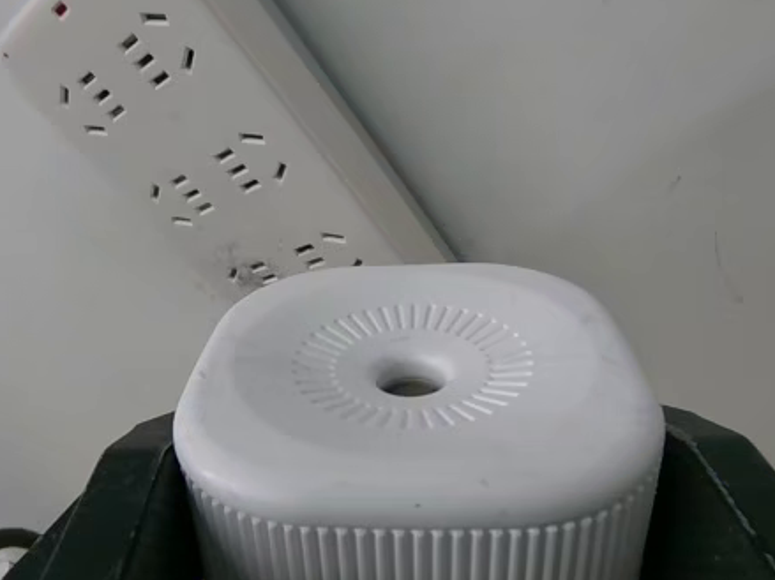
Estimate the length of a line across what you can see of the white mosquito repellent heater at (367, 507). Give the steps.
Real span ≈ 4.7 cm
Opposite edges: (195, 507), (650, 507)
Apparent span = 650 - 195 = 455 px
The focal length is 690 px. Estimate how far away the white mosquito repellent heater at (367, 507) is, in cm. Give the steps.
Depth = focal length × real span / apparent span = 690 × 4.7 / 455 = 7.1 cm
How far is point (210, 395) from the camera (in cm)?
8.0
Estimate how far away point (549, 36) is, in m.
0.197
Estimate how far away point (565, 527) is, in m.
0.065
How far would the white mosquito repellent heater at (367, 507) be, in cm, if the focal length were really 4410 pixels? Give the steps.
Depth = focal length × real span / apparent span = 4410 × 4.7 / 455 = 45.6 cm
